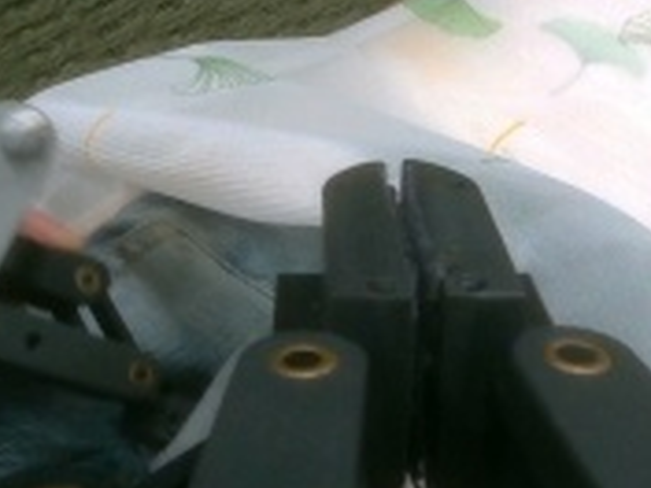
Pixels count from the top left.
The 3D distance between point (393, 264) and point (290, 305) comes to 0.5 inches.
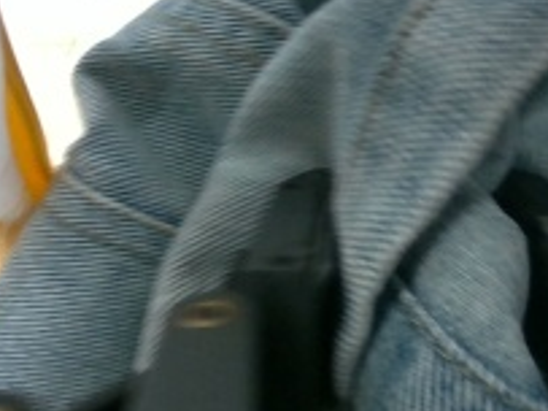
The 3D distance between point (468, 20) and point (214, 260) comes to 2.0 inches.
